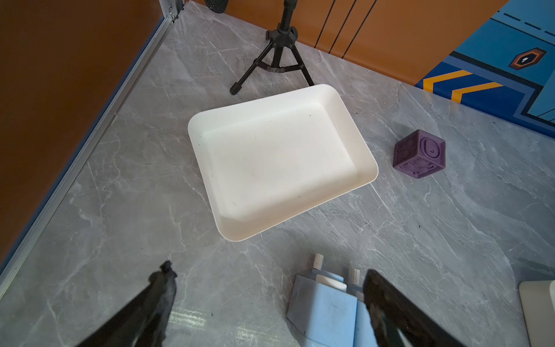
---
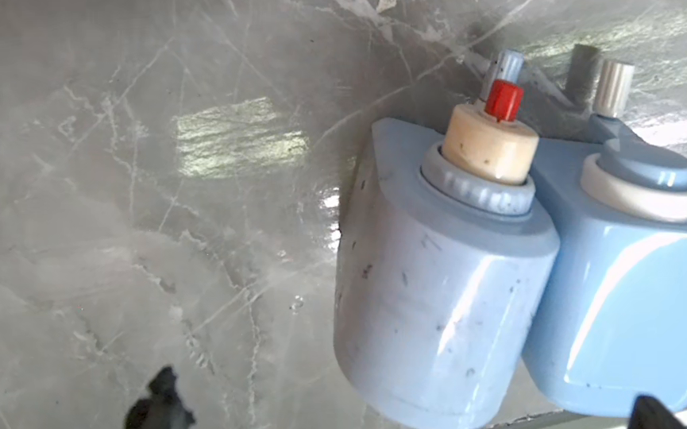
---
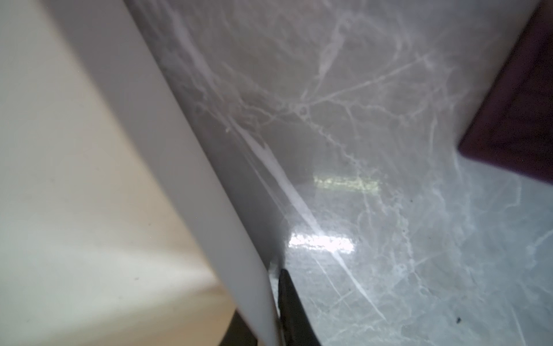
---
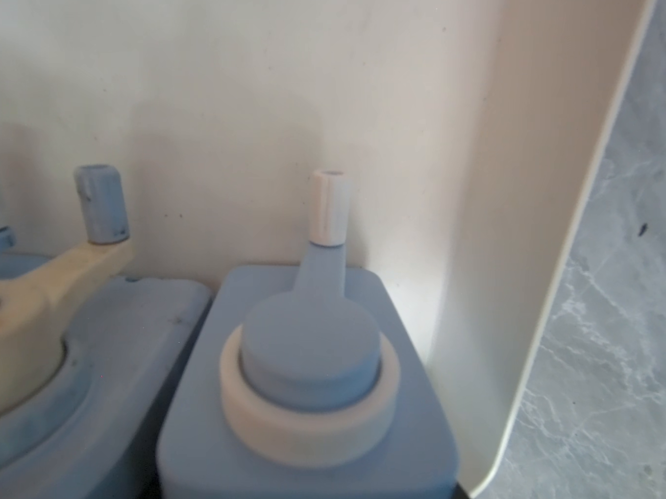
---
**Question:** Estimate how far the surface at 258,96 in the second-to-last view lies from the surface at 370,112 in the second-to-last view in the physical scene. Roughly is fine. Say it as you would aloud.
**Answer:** four centimetres

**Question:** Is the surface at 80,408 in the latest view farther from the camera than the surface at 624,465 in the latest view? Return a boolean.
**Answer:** false

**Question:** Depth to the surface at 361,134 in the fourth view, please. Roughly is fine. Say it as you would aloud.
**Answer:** eleven centimetres

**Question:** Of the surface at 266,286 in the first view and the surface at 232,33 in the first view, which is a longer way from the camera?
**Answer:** the surface at 232,33 in the first view

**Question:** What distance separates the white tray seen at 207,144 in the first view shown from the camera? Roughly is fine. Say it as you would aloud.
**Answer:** thirty-two centimetres

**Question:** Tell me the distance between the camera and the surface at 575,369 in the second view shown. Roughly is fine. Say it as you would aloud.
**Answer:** sixteen centimetres

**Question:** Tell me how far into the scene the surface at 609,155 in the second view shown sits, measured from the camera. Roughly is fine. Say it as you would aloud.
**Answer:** fifteen centimetres

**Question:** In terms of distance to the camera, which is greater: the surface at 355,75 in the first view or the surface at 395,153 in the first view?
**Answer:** the surface at 355,75 in the first view

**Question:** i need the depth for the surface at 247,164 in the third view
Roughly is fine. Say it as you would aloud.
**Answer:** seven centimetres

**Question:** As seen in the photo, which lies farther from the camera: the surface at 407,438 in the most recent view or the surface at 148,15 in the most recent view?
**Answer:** the surface at 148,15 in the most recent view

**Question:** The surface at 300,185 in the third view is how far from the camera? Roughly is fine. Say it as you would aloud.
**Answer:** eight centimetres

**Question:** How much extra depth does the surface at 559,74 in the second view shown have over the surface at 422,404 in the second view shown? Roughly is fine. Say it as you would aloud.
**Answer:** five centimetres

